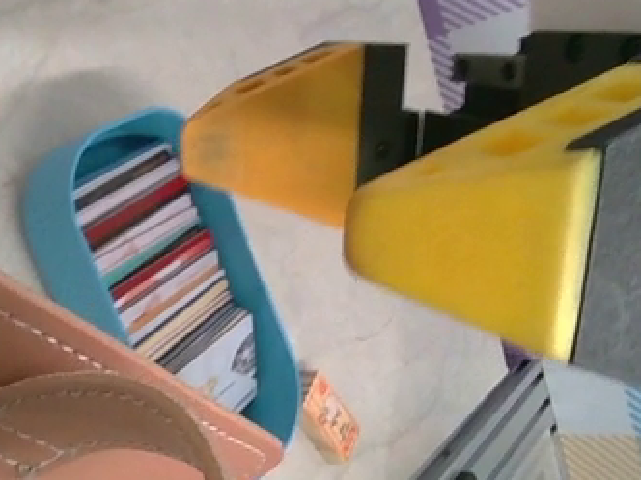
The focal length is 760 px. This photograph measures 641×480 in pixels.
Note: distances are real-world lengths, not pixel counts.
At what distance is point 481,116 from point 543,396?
25.59 inches

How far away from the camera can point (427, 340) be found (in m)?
0.64

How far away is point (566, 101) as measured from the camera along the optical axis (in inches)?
5.53

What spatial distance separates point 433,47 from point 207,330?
0.52 metres

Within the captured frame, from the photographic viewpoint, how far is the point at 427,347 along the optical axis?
0.63m

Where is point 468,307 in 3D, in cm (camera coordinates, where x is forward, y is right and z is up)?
(12.6, 2.3, -1.1)

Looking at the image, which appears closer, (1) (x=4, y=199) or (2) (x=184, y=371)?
(1) (x=4, y=199)

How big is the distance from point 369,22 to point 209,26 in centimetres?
20.8

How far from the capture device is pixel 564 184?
11.7 centimetres

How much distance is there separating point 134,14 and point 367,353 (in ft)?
0.94

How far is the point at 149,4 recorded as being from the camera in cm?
42.4

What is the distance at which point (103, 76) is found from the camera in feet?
1.27

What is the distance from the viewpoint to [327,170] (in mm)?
231

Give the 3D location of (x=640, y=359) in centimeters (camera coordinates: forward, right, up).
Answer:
(13.2, 5.2, -2.0)

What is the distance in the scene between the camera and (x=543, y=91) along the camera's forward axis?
0.20 m

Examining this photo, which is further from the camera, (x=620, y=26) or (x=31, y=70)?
(x=31, y=70)

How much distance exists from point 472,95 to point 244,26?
0.29 metres

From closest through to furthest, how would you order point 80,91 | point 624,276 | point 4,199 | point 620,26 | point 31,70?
point 624,276, point 620,26, point 4,199, point 31,70, point 80,91

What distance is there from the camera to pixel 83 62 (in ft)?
1.24

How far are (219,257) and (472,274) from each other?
28.9 centimetres

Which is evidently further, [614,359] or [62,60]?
[62,60]

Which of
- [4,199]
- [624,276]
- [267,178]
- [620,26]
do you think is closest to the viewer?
[624,276]

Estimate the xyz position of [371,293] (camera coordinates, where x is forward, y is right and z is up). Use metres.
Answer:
(0.574, 0.037, -0.040)
